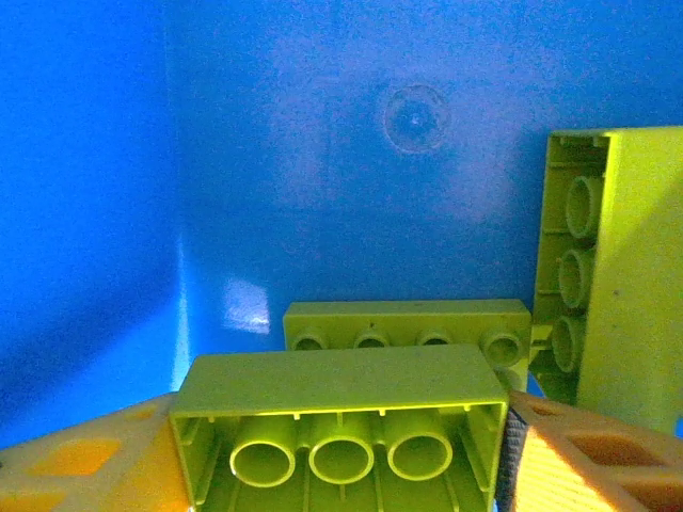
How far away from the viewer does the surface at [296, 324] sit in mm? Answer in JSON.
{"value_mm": 111}

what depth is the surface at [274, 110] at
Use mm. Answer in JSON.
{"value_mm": 106}

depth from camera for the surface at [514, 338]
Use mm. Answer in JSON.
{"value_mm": 101}

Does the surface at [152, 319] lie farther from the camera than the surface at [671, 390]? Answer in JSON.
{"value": true}

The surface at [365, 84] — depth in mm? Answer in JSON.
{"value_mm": 101}

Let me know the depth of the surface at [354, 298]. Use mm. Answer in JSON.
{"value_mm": 117}

